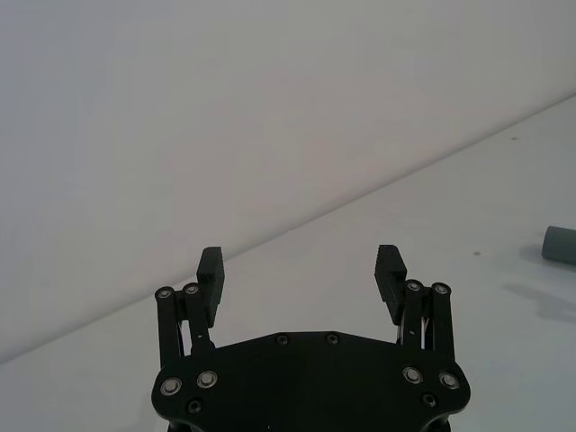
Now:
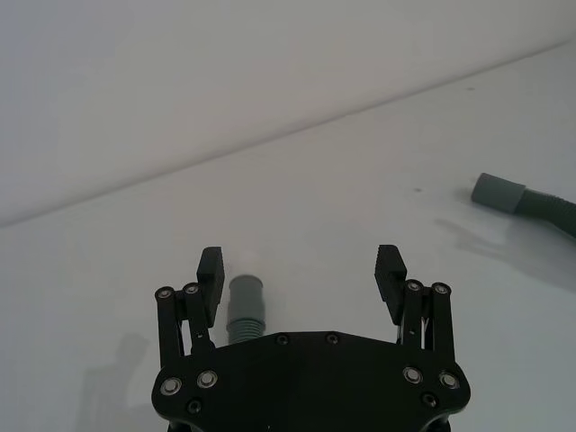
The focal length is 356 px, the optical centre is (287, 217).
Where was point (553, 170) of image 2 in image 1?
out of view
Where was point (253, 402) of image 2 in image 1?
on the gripper
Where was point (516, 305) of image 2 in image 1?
out of view
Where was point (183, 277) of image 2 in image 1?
hidden
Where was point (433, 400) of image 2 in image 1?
on the gripper
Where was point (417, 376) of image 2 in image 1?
on the gripper
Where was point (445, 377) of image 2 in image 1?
on the gripper
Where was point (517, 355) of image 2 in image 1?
out of view
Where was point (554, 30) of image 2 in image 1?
out of view
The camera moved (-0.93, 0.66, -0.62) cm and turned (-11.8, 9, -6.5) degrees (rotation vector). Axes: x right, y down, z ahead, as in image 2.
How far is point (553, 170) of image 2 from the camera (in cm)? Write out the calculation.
Same point in image 1: out of view, so can't triangulate
Depth ≈ 31.9 cm
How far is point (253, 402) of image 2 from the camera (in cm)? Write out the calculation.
Same point in image 1: it moves with the camera, so can't triangulate
Depth ≈ 9.1 cm
